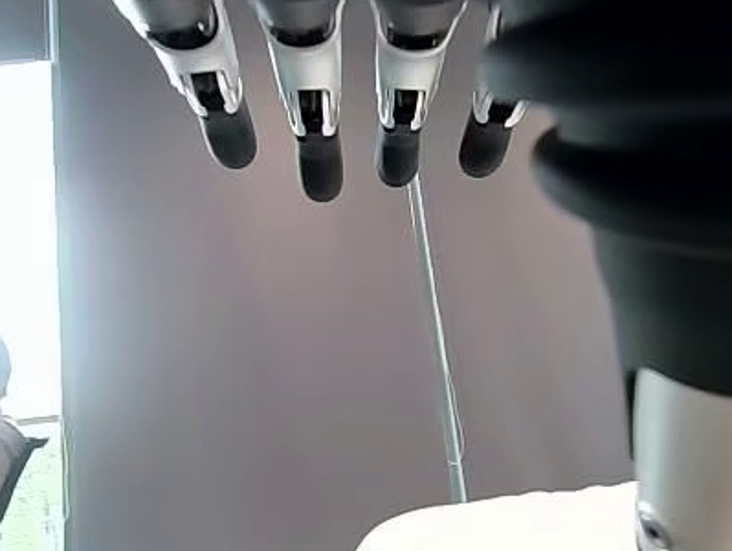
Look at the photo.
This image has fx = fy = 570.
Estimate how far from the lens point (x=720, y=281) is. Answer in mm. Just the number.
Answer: 65
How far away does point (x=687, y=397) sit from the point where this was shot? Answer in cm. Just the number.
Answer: 7.5
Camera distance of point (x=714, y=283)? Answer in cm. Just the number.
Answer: 6.5
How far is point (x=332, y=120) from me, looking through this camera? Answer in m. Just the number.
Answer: 0.176
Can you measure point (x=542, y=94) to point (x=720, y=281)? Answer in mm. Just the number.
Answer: 30
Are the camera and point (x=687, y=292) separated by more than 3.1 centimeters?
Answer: Yes
